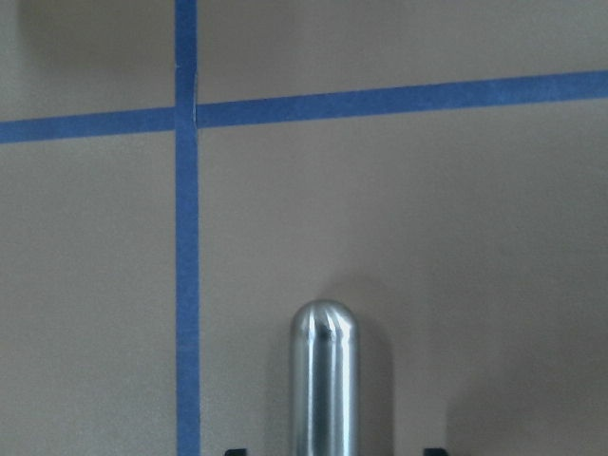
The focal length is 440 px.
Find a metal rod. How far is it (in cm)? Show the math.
Location: (324, 327)
Edge pixels: (292, 378), (357, 378)
Apparent span = 357 - 292 = 65 px
True span ≈ 2.3 cm
Distance from the camera = focal length × true span / apparent span = 440 × 2.3 / 65 = 15.6 cm
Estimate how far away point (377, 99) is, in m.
0.165
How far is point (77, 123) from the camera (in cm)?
18.8
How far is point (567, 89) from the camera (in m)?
0.153
